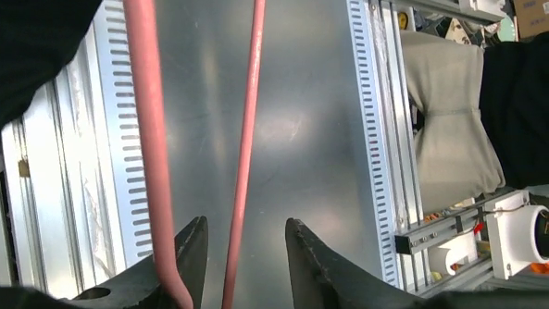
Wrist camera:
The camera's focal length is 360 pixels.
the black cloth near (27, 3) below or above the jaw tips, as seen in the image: above
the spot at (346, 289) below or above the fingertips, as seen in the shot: below
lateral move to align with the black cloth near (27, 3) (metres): left by 0.17
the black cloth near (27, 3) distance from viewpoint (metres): 0.26
